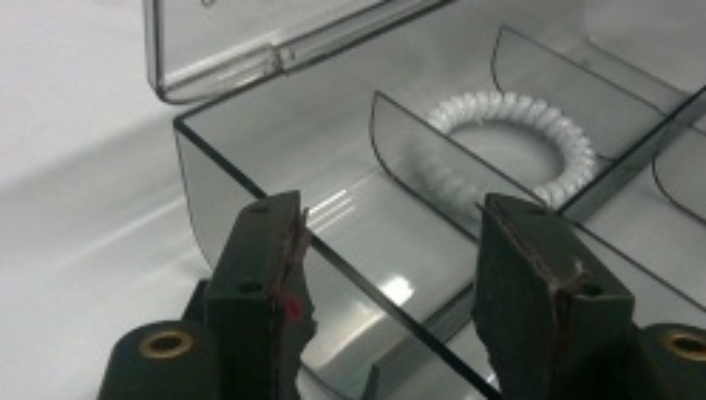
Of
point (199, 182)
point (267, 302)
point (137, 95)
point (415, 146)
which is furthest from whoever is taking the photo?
point (137, 95)

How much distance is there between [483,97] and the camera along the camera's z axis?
197mm

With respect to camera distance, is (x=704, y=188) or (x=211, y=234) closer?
(x=211, y=234)

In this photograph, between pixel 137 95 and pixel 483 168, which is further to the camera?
pixel 137 95

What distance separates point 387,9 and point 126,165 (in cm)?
8.6

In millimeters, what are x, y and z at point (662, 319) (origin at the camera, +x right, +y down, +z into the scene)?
(76, 30, 153)

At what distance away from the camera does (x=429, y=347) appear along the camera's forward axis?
0.088m

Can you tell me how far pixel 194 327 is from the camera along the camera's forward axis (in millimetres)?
75

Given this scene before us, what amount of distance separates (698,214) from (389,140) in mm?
92

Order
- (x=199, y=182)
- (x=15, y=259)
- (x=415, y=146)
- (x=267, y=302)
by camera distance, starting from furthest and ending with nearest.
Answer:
(x=415, y=146) > (x=15, y=259) > (x=199, y=182) > (x=267, y=302)

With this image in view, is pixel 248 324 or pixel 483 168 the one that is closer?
pixel 248 324

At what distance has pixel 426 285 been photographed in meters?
0.154

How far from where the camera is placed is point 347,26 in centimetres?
15.3

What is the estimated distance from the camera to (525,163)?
0.191 meters

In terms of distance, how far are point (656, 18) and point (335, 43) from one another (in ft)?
0.443

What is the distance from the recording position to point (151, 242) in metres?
0.158

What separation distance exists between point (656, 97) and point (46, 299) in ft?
0.681

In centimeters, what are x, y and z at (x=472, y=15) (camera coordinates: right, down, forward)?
(3.5, -5.4, 18.3)

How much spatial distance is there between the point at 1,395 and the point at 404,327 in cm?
9.1

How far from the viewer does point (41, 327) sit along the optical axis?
0.452 ft

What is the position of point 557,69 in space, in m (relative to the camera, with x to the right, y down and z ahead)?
(0.063, -0.040, 0.193)

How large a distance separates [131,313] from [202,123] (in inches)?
1.97

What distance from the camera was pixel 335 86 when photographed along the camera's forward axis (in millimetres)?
154
